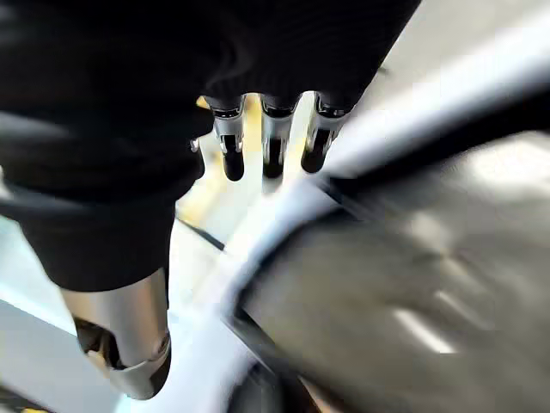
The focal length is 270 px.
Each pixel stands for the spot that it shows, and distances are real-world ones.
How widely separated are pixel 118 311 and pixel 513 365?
0.205 meters

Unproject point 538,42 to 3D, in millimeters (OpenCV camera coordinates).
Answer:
(204, -130, 193)

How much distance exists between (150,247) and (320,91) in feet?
0.239

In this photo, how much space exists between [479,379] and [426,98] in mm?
211

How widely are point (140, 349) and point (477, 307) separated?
195 mm

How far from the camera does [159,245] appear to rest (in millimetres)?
72

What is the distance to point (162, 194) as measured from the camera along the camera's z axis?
6.2 cm

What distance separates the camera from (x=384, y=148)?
0.792 feet

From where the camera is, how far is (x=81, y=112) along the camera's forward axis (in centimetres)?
4.6

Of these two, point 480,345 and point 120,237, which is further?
point 480,345

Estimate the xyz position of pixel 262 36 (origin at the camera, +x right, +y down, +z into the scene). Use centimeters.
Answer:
(0.0, -4.1, 6.1)

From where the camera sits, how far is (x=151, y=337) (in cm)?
8.8

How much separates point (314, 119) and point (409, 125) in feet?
0.468

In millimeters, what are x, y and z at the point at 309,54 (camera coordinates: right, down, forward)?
(12, -43, 70)

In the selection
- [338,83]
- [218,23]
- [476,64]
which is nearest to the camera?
[218,23]

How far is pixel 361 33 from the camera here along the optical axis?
2.58 inches

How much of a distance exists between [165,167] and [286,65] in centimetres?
4.3

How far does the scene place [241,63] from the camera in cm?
6.7

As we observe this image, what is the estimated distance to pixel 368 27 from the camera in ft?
0.211

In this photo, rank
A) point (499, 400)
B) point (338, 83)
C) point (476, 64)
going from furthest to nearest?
point (476, 64) → point (499, 400) → point (338, 83)

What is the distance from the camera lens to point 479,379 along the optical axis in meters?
0.157

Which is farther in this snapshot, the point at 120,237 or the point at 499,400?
the point at 499,400

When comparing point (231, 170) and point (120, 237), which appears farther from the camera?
point (231, 170)
